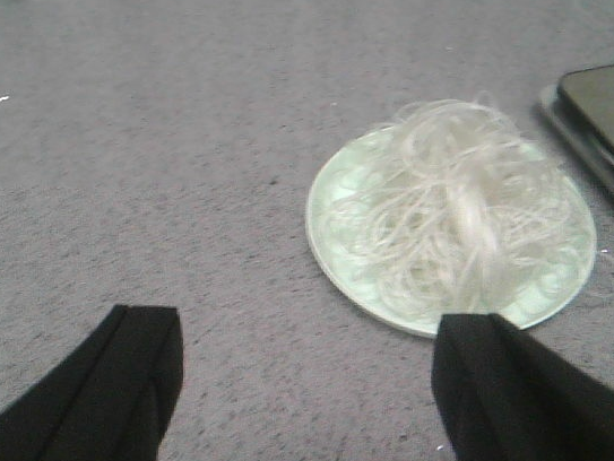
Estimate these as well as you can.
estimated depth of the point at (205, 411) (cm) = 29.9
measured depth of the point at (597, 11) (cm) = 56.5
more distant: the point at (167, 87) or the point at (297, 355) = point at (167, 87)
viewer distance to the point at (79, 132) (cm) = 45.5
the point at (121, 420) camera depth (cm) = 8.0
